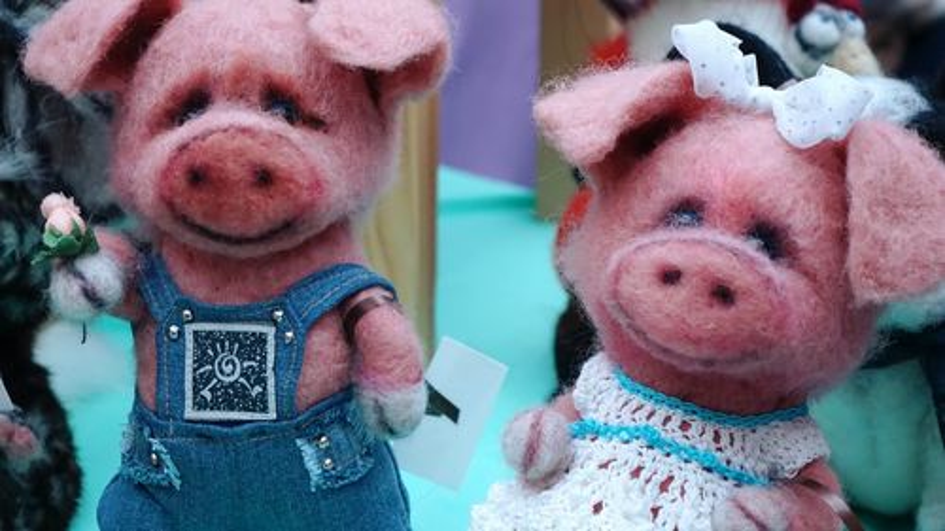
### What's the depth of the blue crochet trim at column 668, row 448 in this frame, in centimeters?
About 53.7 centimeters from the camera.

### Estimate how far from the lens the bow loop is. I need it in centimeters.
52.7 centimeters.

### Depth check: is the white paper tag at column 452, row 414 in front of pixel column 203, row 180 from the camera's point of view? True or false?
false

### Estimate depth: pixel column 879, row 269. I need it in centimeters.
The depth is 50.0 centimeters.

### is pixel column 223, row 418 further away than 85 centimeters from cam
True or false?
false

### Now find how far the white paper tag at column 452, row 414 is from the blue crochet trim at column 668, row 448. I need it in centimeters.
Just about 10.9 centimeters.

### Along the viewing direction, how far away is pixel column 713, row 146, in centimeters?
That's 52.8 centimeters.

